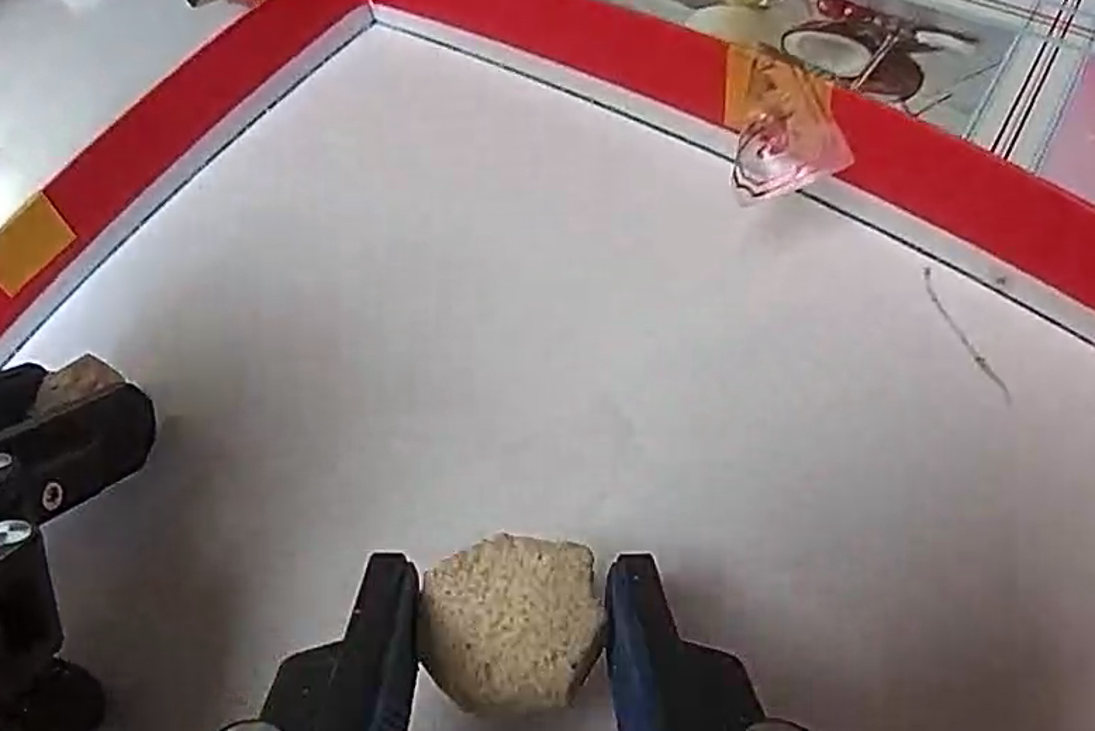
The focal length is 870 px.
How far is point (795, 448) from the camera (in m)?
0.146
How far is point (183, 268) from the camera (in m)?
0.207
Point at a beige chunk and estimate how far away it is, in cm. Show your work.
Pixel: (508, 611)
Opposite edges: (512, 535), (512, 711)
Span in pixels = 711 - 535 = 176 px
Real span ≈ 2.5 cm
Depth = focal length · real span / span in pixels = 870 · 2.5 / 176 = 12.4 cm
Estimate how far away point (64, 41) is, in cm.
229.1
